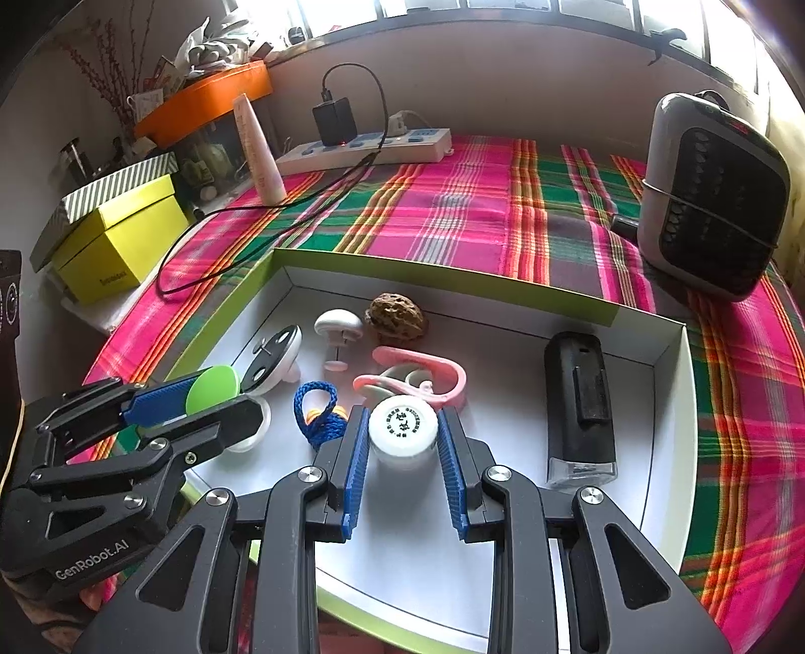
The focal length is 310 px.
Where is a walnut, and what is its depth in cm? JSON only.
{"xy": [398, 321], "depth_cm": 14.1}
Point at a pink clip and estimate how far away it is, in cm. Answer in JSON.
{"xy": [446, 371], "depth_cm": 13.0}
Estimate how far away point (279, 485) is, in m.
0.07
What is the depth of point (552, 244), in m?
0.20
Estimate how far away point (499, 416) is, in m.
0.13
